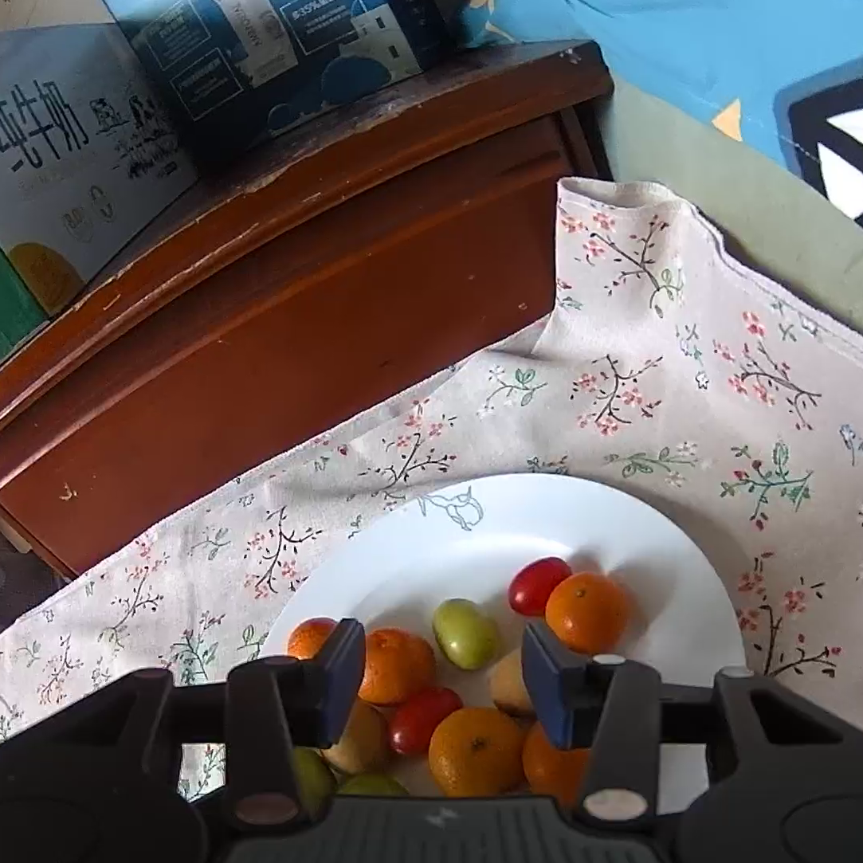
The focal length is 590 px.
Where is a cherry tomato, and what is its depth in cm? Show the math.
Location: (538, 578)
Endpoints: (517, 612), (555, 557)
Size in pixels = sqrt((555 - 517)^2 + (612 - 557)^2) = 67 px
Physical size: about 2.6 cm
Depth = focal length * physical size / size in pixels = 590 * 2.6 / 67 = 22.9 cm
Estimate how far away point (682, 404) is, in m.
0.272
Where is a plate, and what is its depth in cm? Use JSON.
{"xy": [463, 539], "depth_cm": 26.8}
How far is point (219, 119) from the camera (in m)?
0.426
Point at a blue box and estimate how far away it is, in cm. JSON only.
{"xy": [250, 46], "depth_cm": 36.8}
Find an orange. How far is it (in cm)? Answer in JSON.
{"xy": [476, 744], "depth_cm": 17.9}
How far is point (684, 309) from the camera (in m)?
0.255
